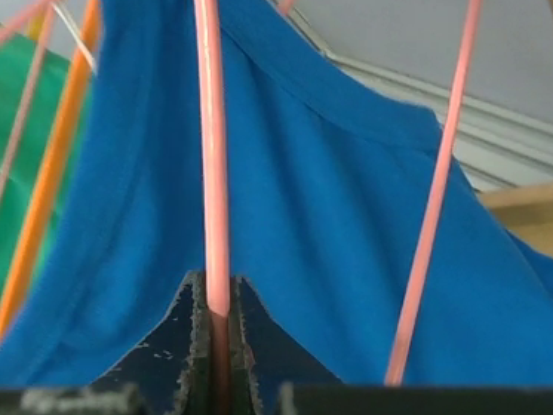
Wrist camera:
Q: For the surface at (340, 412) and the surface at (433, 98), which is farther from the camera?
A: The surface at (433, 98).
Q: For the surface at (108, 234) and the surface at (503, 362), which is farther from the camera?
A: The surface at (503, 362).
Q: For the surface at (239, 267) and the surface at (137, 211), which is farther from the camera?
A: The surface at (239, 267).
Q: For this image, determine the depth of the surface at (246, 326).
A: Around 106 mm.
Q: Say how far the surface at (239, 267) is from the surface at (340, 412).
A: Around 266 mm.
